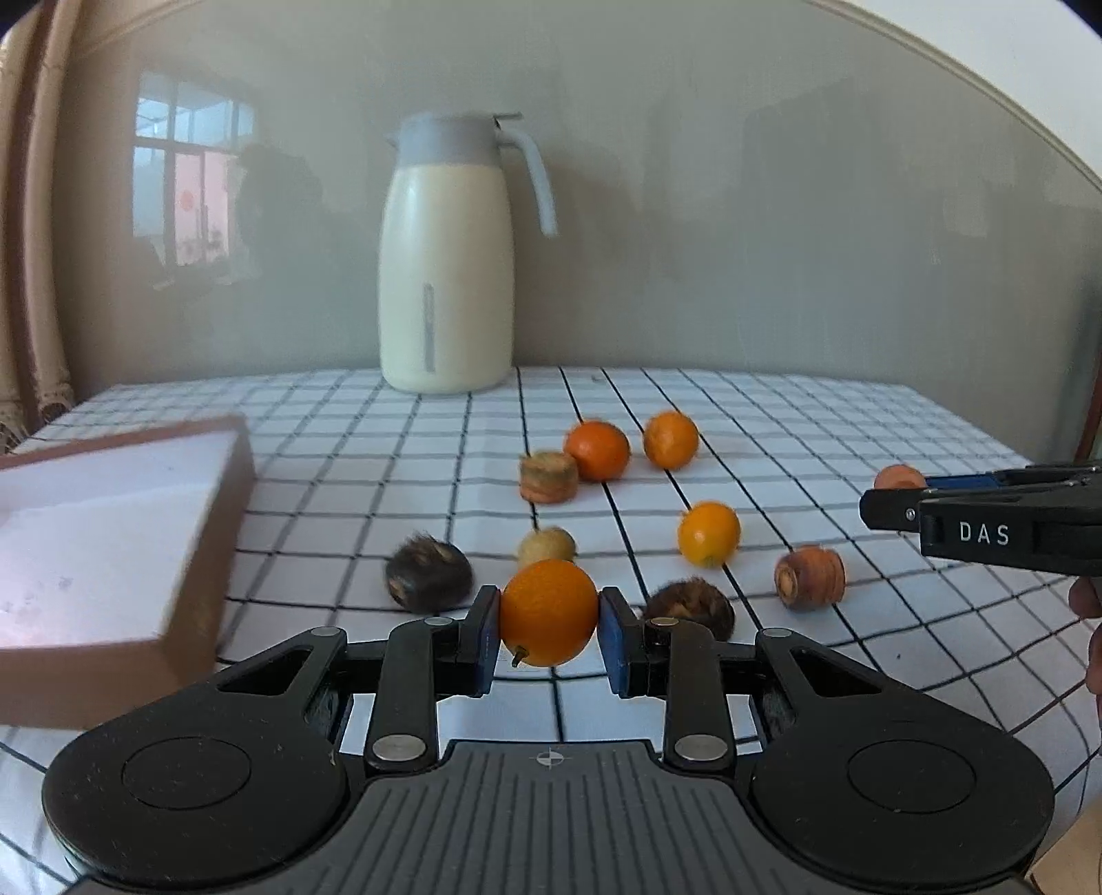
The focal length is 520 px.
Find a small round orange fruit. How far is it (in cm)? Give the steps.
Position in the image: (671, 439)
Edges: (652, 462), (688, 417)
Span in pixels = √((688 - 652)² + (462 - 417)²) = 58 px
Physical span ≈ 3.9 cm
Depth = focal length · physical span / span in pixels = 520 · 3.9 / 58 = 35.0 cm
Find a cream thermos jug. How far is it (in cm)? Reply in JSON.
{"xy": [445, 244], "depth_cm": 41.1}
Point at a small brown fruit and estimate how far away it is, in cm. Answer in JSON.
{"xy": [809, 579], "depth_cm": 20.9}
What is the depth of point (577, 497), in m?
0.315
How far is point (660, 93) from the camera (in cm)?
45.9
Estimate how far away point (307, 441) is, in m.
0.372
